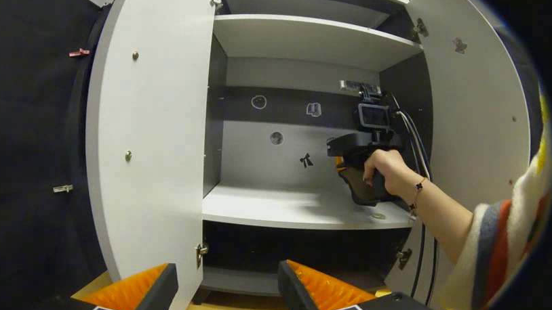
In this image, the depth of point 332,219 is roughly 42.0 cm.
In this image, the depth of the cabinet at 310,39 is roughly 48.2 cm.
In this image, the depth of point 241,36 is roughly 48.0 cm.
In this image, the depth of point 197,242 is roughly 36.4 cm.
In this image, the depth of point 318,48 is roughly 53.6 cm.
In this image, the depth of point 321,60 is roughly 62.7 cm.
